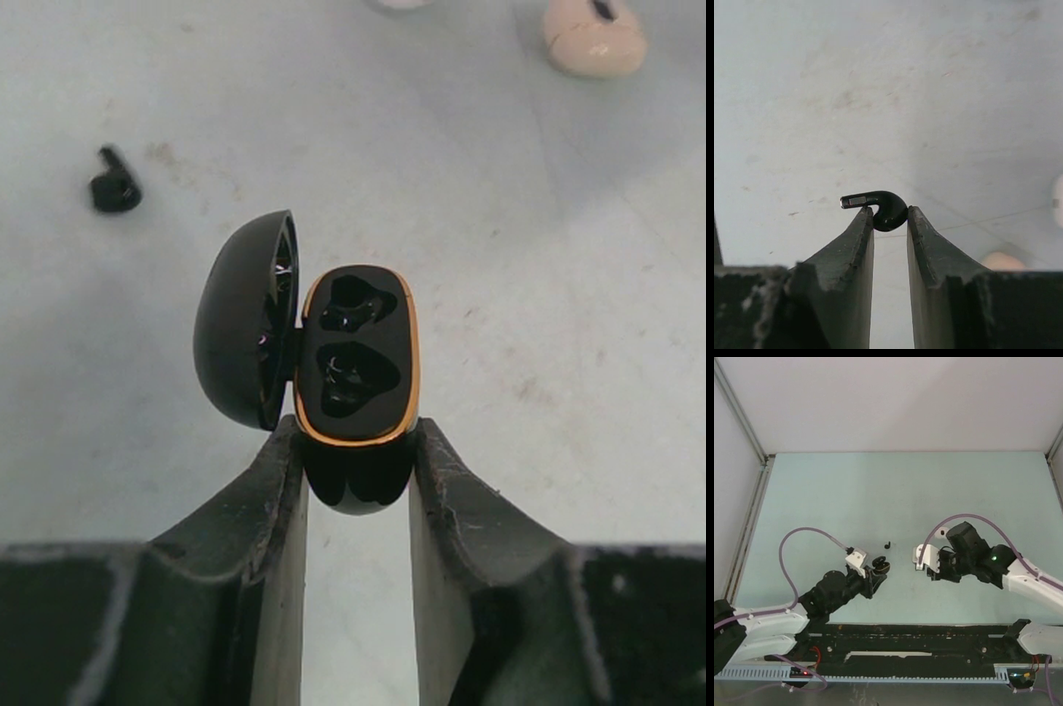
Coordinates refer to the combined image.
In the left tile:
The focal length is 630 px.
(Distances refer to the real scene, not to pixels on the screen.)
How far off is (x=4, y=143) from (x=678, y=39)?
1.186 ft

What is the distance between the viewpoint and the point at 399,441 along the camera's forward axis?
0.350 feet

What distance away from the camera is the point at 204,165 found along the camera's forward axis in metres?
0.251

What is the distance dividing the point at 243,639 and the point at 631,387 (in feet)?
0.764

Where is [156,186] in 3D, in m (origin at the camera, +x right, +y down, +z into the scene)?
(-0.074, -0.063, 0.242)

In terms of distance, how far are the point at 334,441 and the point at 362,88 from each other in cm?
22.7

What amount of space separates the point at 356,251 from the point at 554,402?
0.098m

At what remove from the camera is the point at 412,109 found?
28.9 cm

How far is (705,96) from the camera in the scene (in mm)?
348

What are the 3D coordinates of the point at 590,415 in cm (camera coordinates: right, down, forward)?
(9.4, 2.5, 24.6)

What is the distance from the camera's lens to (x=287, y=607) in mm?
93

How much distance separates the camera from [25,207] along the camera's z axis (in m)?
0.227

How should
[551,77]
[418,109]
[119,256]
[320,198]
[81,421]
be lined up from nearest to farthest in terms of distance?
[81,421], [119,256], [320,198], [418,109], [551,77]

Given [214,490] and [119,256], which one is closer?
[214,490]

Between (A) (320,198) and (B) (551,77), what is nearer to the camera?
(A) (320,198)

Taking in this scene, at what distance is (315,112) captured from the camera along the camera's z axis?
10.84 inches

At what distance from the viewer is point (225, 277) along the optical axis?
111 mm
